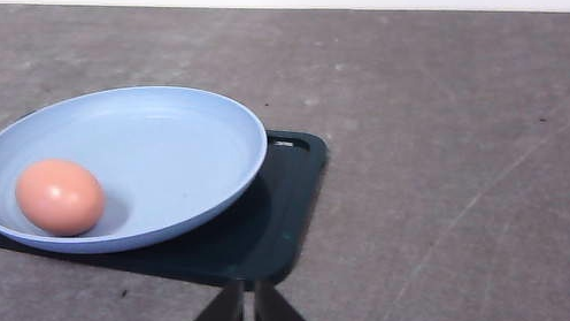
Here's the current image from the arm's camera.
the pinkish-brown egg width across = 5.3 cm.
the flat black tray camera depth = 31.2 cm.
distance the flat black tray at (260, 241) to the pinkish-brown egg at (61, 196) = 11.8 cm.
depth reading for the blue plate = 40.8 cm.
